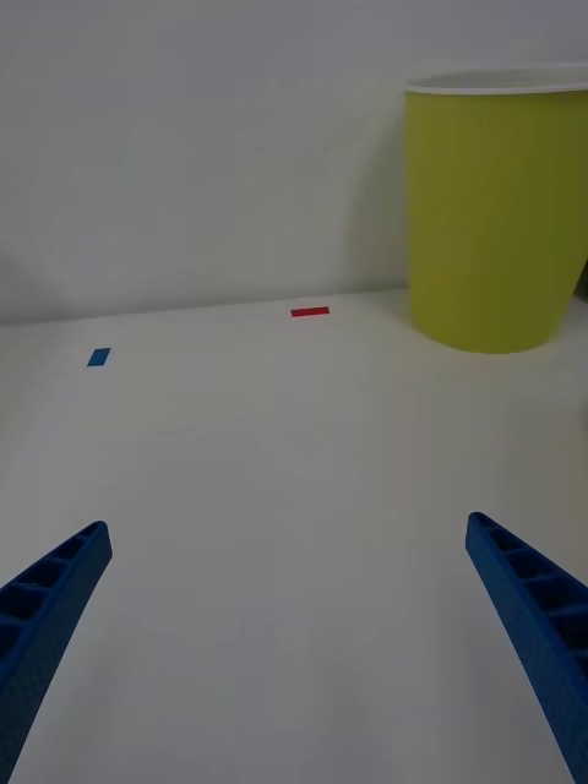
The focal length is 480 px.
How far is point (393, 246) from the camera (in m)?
0.59
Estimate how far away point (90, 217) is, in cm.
55.6
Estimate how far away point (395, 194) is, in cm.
55.3
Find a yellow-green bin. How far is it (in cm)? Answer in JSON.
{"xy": [499, 189], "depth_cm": 37.7}
